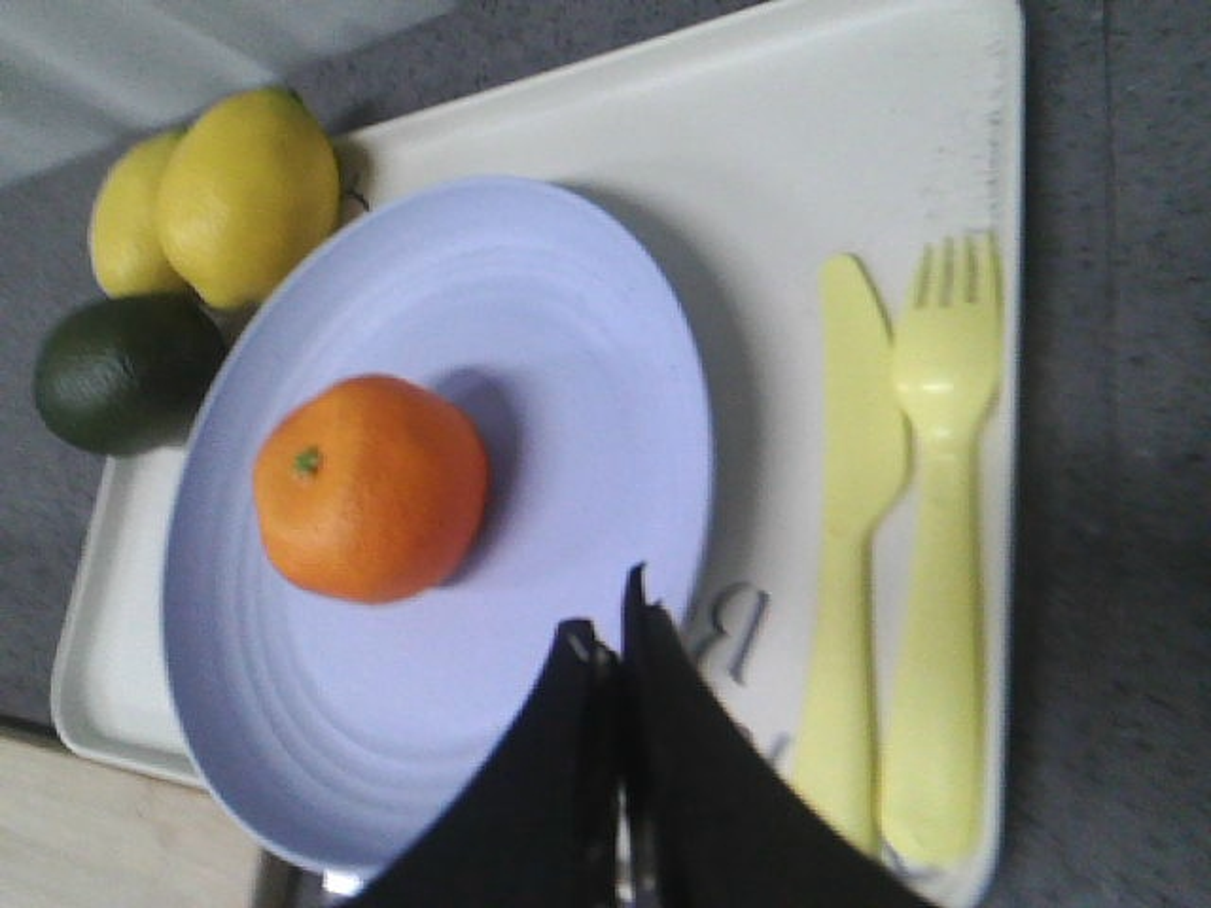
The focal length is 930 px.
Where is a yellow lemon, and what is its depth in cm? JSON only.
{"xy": [250, 190], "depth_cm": 34.1}
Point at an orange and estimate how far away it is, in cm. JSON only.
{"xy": [371, 473], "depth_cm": 25.5}
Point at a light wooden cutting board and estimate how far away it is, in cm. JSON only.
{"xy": [95, 833], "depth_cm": 35.2}
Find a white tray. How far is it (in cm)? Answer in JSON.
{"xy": [776, 137], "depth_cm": 28.1}
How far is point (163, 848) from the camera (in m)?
0.33
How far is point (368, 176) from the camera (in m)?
0.38
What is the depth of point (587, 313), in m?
0.30
